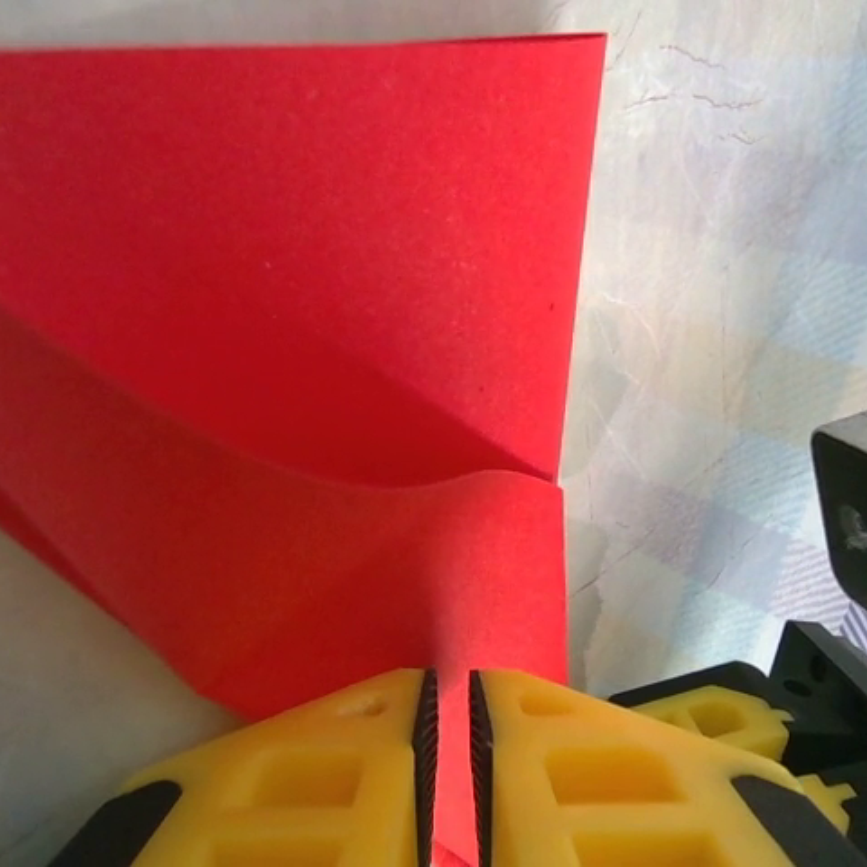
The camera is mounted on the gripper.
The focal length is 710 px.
Question: Camera frame question: should the TCP go up or down to point at the red paper at (226, 324)? Reply in plain English.
Answer: Needs to go up.

Question: Can you confirm the red paper at (226, 324) lies to the right of the end effector? Write 1 for yes and 0 for no.
Answer: 0

